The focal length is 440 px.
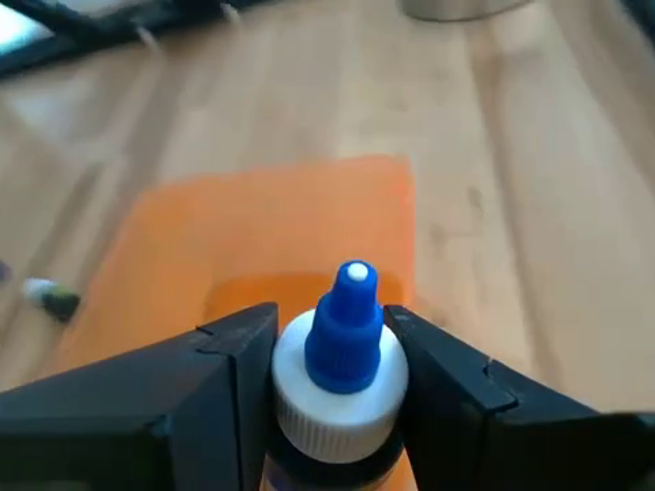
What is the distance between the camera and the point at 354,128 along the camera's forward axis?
0.298 m

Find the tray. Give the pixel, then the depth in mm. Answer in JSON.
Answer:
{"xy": [246, 246], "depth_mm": 258}

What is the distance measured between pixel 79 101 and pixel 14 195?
0.137m

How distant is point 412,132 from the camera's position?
280 millimetres

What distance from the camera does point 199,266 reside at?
258 millimetres

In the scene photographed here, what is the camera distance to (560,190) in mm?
225

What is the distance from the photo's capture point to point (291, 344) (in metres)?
0.088

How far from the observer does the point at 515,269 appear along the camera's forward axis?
204 mm

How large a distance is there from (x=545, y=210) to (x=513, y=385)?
6.85 inches

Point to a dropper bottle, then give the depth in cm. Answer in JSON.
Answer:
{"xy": [347, 364], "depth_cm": 7.8}

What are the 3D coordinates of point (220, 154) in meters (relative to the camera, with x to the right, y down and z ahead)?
(-0.079, -0.067, 0.322)

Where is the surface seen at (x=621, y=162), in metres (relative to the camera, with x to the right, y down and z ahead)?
(0.142, -0.040, 0.225)

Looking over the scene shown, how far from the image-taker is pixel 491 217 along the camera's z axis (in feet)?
0.739

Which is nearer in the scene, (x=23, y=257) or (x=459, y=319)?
(x=459, y=319)

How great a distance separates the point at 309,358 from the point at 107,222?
0.277 meters

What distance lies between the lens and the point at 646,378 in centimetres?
16.5

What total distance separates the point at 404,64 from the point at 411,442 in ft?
0.975

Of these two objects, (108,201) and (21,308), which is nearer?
(21,308)
